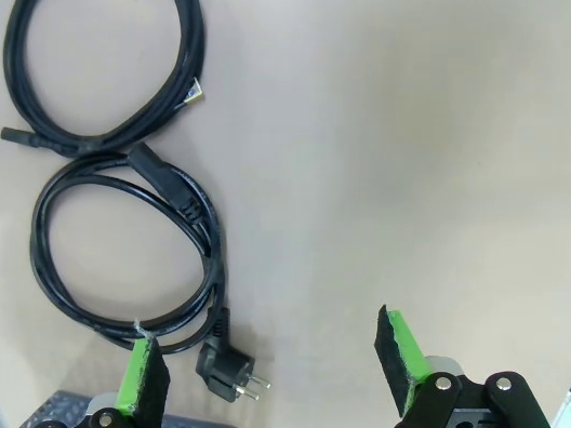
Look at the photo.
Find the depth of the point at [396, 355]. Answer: about 120 mm
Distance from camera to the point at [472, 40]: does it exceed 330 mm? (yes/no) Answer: no
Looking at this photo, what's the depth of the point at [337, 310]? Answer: about 268 mm
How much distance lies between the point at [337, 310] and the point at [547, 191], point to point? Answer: about 176 mm
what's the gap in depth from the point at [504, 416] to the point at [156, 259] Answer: about 188 mm
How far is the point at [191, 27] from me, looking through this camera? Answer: about 221 mm
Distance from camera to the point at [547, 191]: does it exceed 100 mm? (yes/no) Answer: yes
